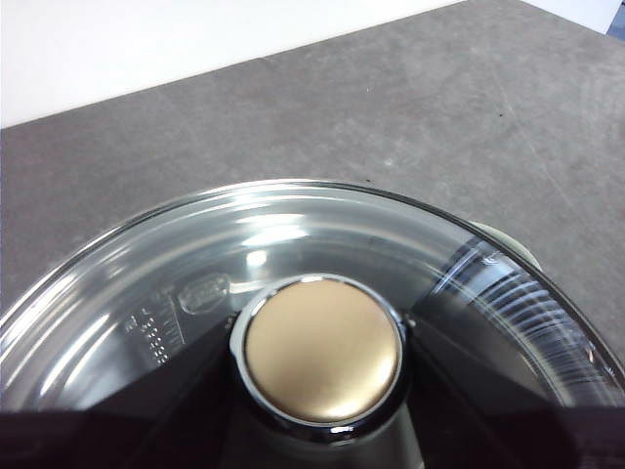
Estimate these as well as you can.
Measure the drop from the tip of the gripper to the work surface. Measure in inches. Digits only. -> 7.3
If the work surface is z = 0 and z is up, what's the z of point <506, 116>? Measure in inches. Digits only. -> 0.0
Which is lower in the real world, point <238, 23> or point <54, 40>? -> point <238, 23>
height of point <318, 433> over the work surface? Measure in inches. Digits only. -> 8.3
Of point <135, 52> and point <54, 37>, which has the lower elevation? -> point <135, 52>
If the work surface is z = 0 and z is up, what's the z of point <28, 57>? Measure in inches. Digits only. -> 2.6
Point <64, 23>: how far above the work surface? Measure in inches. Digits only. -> 3.7
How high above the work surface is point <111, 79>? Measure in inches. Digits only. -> 0.8
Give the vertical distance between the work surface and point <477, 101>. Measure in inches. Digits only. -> 0.0
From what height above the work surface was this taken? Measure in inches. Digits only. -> 11.9
